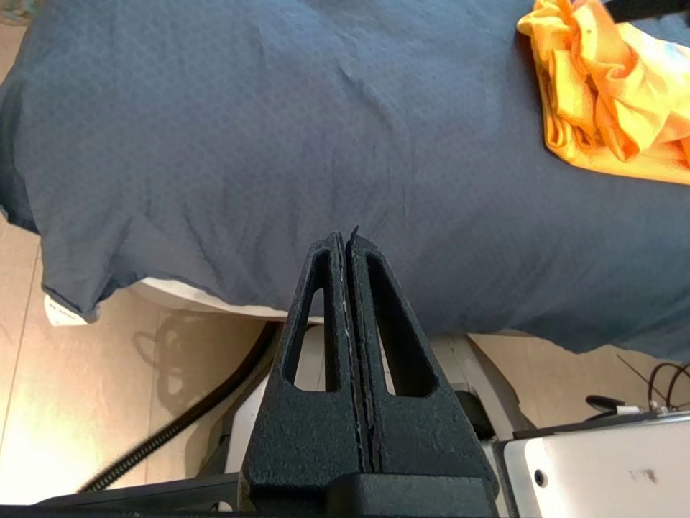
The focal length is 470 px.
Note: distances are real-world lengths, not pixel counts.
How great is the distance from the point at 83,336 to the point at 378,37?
66.7 cm

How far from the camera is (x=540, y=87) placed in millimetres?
420

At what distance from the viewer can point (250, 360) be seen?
2.788 ft

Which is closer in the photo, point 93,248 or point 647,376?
point 93,248

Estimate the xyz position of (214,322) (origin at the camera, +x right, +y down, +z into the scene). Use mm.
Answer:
(-243, 117, 851)

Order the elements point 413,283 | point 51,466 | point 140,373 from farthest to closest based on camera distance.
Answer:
point 140,373, point 51,466, point 413,283

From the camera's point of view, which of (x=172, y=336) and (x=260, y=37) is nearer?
(x=260, y=37)

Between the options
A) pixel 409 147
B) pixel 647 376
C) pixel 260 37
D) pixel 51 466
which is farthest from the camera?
pixel 647 376

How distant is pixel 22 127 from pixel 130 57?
0.284 feet

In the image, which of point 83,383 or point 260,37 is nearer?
point 260,37

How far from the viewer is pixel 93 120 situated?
0.285 metres

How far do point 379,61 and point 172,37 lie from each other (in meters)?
0.152

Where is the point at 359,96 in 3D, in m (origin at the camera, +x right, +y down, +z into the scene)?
(0.009, -0.119, 0.346)

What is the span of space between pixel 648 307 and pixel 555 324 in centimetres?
10.2

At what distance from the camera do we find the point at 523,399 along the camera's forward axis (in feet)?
3.422

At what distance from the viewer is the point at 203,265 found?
0.401 metres

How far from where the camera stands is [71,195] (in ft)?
1.026

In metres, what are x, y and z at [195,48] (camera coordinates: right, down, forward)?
(-0.097, -0.137, 0.298)

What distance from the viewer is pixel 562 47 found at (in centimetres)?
40.9

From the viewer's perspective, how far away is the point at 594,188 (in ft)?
1.439

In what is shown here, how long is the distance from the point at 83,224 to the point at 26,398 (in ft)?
1.695

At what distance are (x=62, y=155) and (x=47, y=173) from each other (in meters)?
0.021

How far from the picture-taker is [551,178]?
1.375 ft
